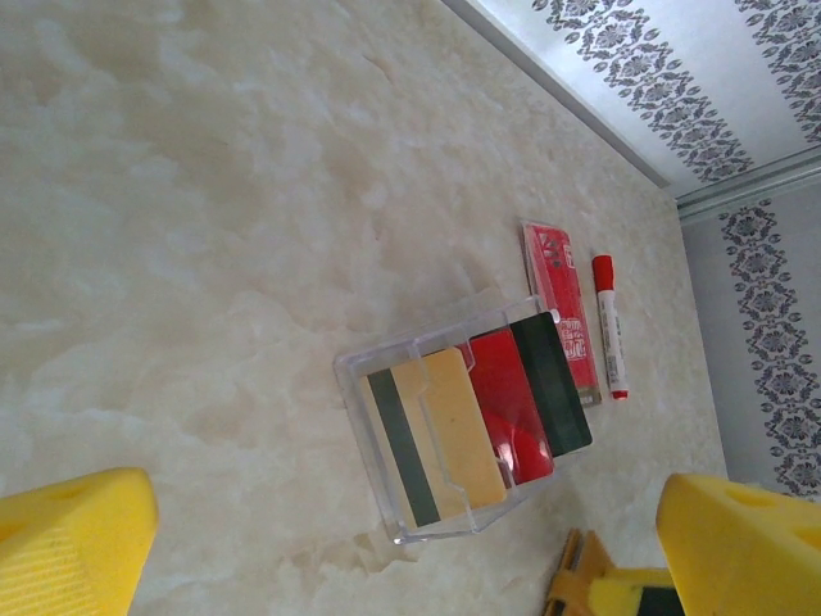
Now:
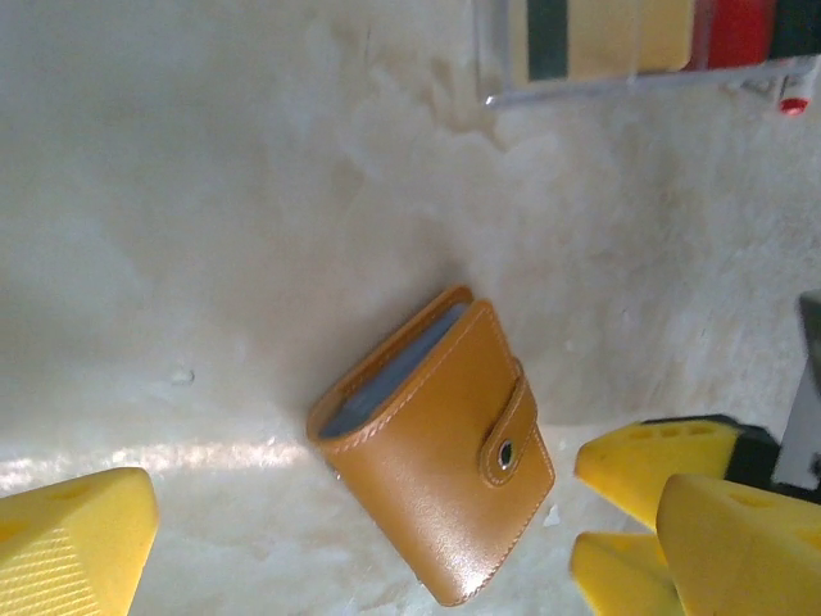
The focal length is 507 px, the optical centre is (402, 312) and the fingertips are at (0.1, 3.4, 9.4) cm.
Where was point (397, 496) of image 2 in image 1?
out of view
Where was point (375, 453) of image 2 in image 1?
out of view
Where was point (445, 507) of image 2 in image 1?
out of view
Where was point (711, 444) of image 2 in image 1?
out of view
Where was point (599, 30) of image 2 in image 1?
[448, 494]
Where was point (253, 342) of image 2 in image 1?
out of view
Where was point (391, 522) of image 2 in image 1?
out of view
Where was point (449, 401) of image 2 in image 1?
out of view
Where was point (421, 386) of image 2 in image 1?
out of view
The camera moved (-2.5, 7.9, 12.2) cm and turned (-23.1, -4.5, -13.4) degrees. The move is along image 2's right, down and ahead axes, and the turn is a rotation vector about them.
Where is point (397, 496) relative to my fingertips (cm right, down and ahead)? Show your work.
In image 1: out of view, so can't triangulate
Depth by eye ≈ 15.8 cm
Right of the camera = (x - centre x) · depth / focal length = (397 - 402) · 15.8 / 507 = -0.2 cm
Down from the camera = (y - centre y) · depth / focal length = (496 - 312) · 15.8 / 507 = 5.7 cm
Offset = (right, down, depth) - fingertips = (-0.2, 5.7, 15.8) - (0.1, 3.4, 9.4) = (-0.3, 2.3, 6.4) cm
Would the fingertips close on that exact spot? no
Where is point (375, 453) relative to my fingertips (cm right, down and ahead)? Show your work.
In image 1: out of view, so can't triangulate
Depth by eye ≈ 14.7 cm
Right of the camera = (x - centre x) · depth / focal length = (375 - 402) · 14.7 / 507 = -0.8 cm
Down from the camera = (y - centre y) · depth / focal length = (453 - 312) · 14.7 / 507 = 4.1 cm
Offset = (right, down, depth) - fingertips = (-0.8, 4.1, 14.7) - (0.1, 3.4, 9.4) = (-0.9, 0.7, 5.3) cm
Would the fingertips close on that exact spot? no
